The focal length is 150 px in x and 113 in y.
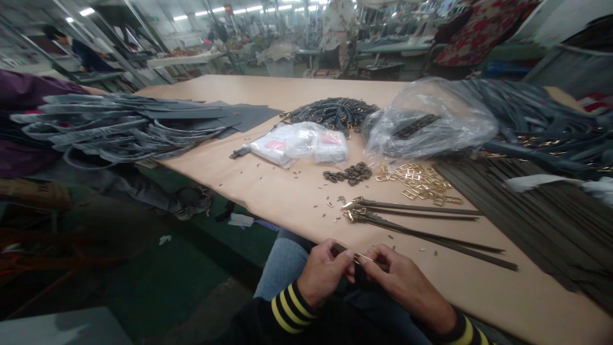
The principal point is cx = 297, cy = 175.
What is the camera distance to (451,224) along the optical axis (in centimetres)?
30.1

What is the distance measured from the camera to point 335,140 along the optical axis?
46.3 centimetres

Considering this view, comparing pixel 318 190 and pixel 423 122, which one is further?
pixel 423 122

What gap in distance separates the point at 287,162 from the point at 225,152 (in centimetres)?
26.0

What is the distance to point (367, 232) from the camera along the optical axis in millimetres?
305

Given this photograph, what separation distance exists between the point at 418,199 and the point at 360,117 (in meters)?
0.431

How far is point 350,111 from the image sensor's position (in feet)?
1.853

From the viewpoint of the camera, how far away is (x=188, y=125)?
643mm

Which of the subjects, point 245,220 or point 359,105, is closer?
point 359,105

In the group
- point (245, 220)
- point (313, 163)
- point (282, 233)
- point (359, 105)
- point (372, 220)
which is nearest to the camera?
point (372, 220)

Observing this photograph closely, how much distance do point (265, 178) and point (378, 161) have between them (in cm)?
32.9

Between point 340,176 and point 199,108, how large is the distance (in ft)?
2.547

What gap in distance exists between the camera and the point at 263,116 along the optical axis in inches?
29.88

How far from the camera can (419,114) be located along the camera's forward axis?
47.1 centimetres

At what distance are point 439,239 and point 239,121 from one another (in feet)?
2.744

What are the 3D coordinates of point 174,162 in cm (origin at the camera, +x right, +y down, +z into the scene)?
(-44.5, -6.2, 55.2)

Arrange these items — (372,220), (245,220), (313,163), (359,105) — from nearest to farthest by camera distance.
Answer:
(372,220)
(313,163)
(359,105)
(245,220)

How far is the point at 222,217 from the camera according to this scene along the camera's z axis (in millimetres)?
1210

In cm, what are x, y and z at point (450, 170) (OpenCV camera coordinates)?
(39.5, -1.5, 39.1)

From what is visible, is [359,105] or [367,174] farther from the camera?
[359,105]

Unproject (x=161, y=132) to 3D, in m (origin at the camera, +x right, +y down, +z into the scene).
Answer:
(-0.482, -0.200, 0.543)

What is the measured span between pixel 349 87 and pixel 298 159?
1.390 meters

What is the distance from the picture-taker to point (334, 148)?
1.437ft
